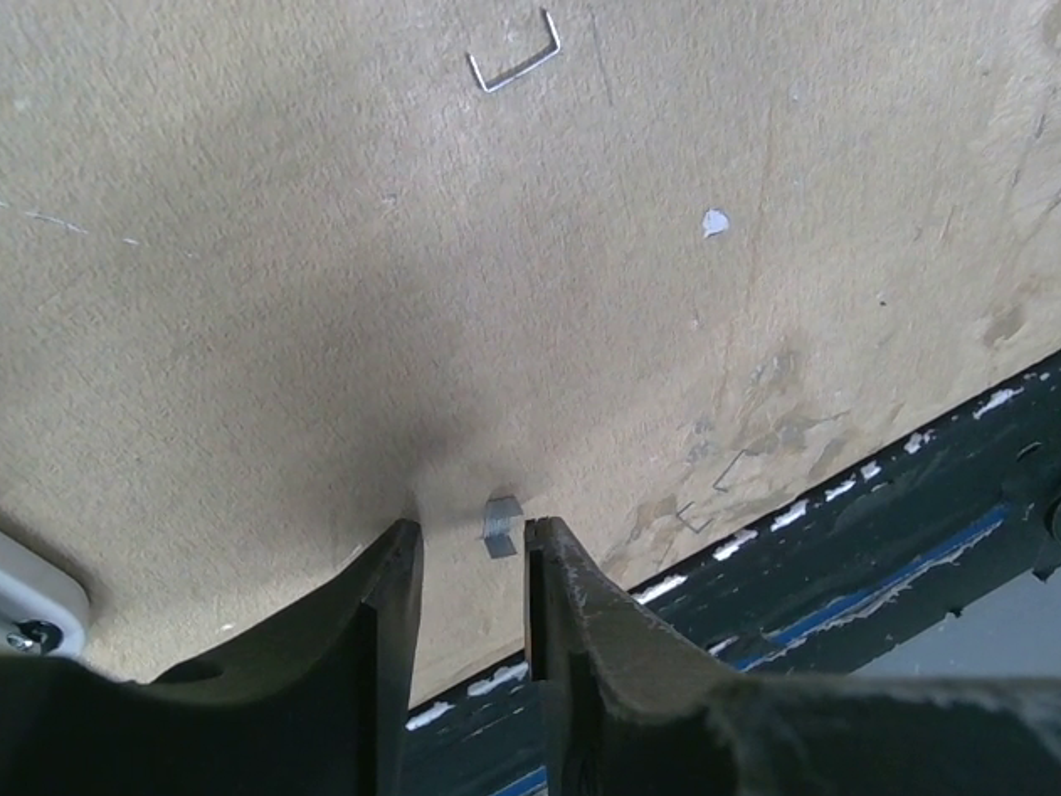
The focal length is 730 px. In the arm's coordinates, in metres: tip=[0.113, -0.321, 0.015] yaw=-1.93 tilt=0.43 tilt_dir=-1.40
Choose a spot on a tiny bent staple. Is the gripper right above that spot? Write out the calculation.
Tiny bent staple: at (542, 58)
Going straight down, the gripper lands at: (470, 509)
Offset right in the picture ≈ 0.011 m
Offset up in the picture ≈ 0.087 m
Picture right, in the arm's axes = (cos(yaw), sin(yaw)) = (cos(-1.93), sin(-1.93)) = (-0.352, -0.936)
Picture up, in the arm's axes = (-sin(yaw), cos(yaw)) = (0.936, -0.352)
Move = offset right × picture right + offset up × picture up = 0.011 × (-0.352, -0.936) + 0.087 × (0.936, -0.352) = (0.078, -0.041) m
Target = tip + move = (0.113, -0.321) + (0.078, -0.041) = (0.191, -0.362) m
Distance to move = √(0.078² + (-0.041)²) = 0.088 m
Lined up (within 0.02 m)? 0.088 ≥ 0.02, so no
